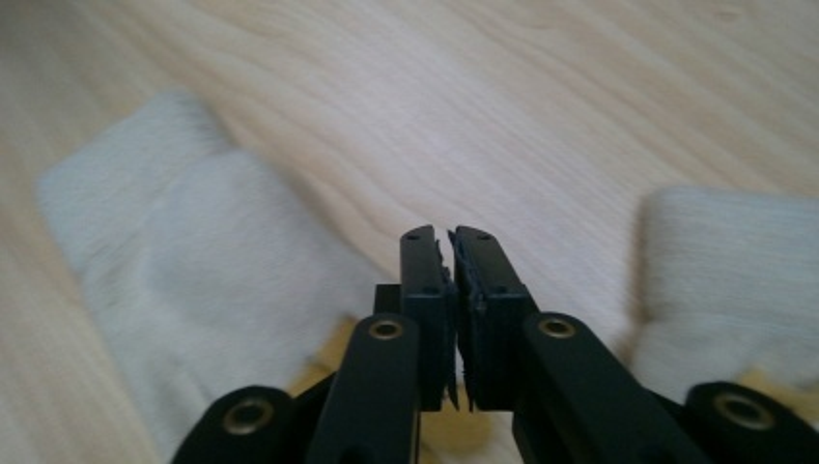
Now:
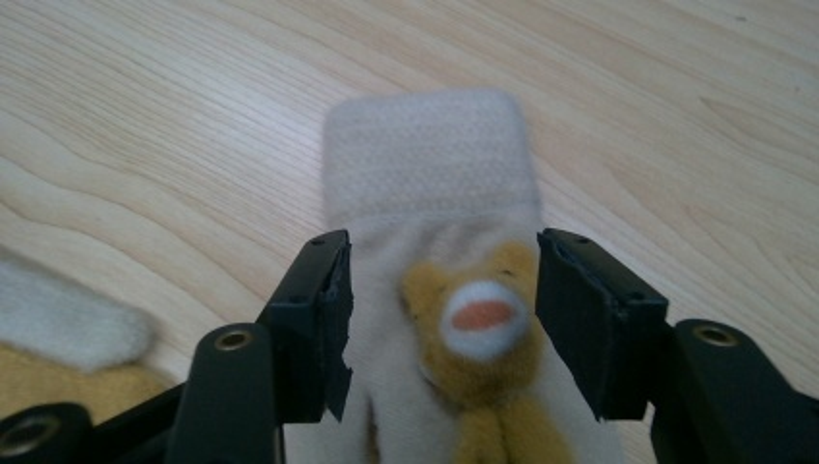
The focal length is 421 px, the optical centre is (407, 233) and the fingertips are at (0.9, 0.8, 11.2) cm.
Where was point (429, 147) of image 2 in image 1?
[778, 259]
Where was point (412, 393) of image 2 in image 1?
out of view
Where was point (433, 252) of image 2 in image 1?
[766, 362]
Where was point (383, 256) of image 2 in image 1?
[717, 354]
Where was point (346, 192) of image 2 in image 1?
[687, 284]
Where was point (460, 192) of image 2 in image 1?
[806, 312]
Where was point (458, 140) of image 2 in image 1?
[809, 258]
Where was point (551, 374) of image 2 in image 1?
out of view
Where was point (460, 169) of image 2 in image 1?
[809, 289]
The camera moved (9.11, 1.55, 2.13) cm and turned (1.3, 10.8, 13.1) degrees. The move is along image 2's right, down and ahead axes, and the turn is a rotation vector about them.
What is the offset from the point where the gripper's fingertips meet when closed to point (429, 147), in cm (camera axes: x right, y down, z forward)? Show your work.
Match in image 1: (778, 259)
Lens distortion: small
With the camera's turn undone = (778, 259) rotated by (-1.3, -10.8, -13.1) degrees = (654, 199)
Parallax in x = 654 - 429 = 225 px
Pixels from centre = 654 - 407 = 247 px
Depth = (focal length × move right - pixels from centre × move ahead) / parallax = (421 × 9.11 - 247 × 2.13) / 225 = (3835.31 - 526.11) / 225 = 3309.2 / 225 = 14.7 cm
Right of the camera = (x - centre x) × depth / focal length = (429 - 407) × 14.7 / 421 = 0.8 cm
Down from the camera = (y - centre y) × depth / focal length = (147 - 233) × 14.7 / 421 = -3.0 cm
Offset = (right, down, depth) - fingertips = (0.8, -3.0, 14.7) - (0.9, 0.8, 11.2) = (-0.1, -3.8, 3.5) cm
Between the fingers? no
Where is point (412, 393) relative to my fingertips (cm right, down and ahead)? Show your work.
Match in image 1: out of view, so can't triangulate
Depth by eye ≈ 11.9 cm
Right of the camera = (x - centre x) × depth / focal length = (412 - 407) × 11.9 / 421 = 0.1 cm
Down from the camera = (y - centre y) × depth / focal length = (393 - 233) × 11.9 / 421 = 4.5 cm
Offset = (right, down, depth) - fingertips = (0.1, 4.5, 11.9) - (0.9, 0.8, 11.2) = (-0.8, 3.7, 0.7) cm
Between the fingers? no
